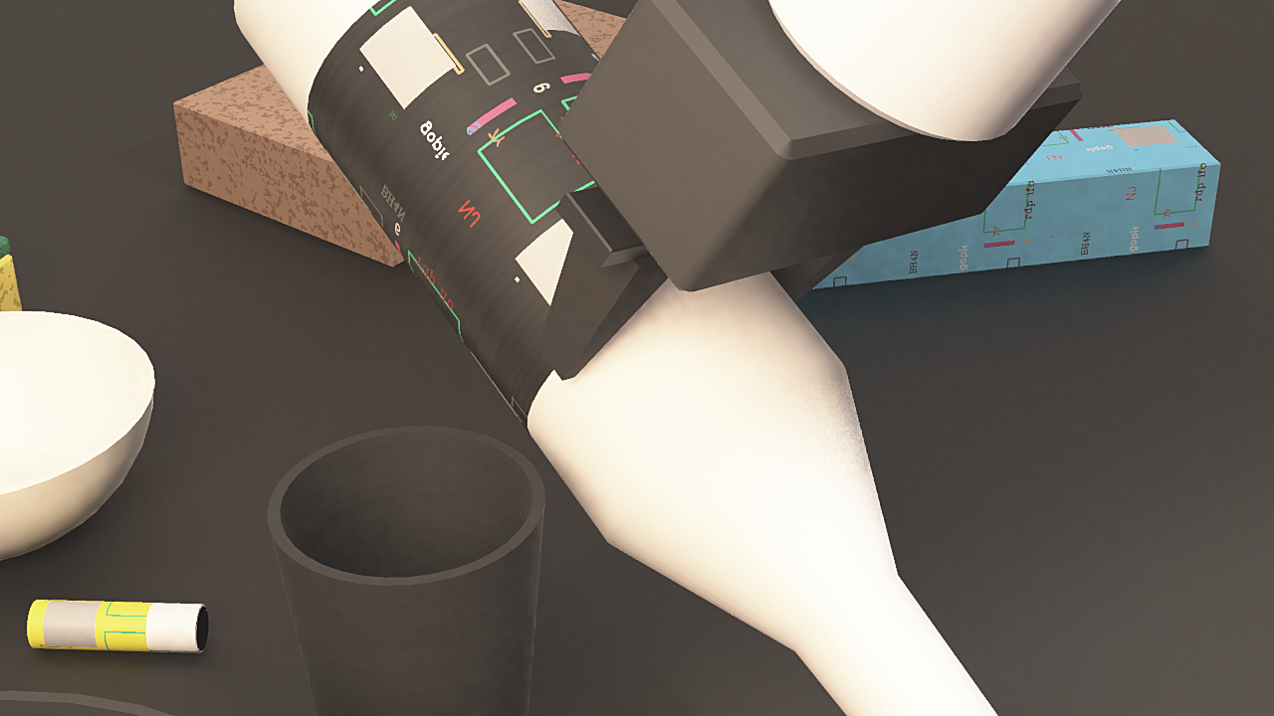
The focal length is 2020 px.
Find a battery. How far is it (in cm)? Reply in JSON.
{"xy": [117, 626], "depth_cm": 58.4}
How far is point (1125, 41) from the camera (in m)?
0.98
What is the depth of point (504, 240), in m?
0.51
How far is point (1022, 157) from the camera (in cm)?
50.2
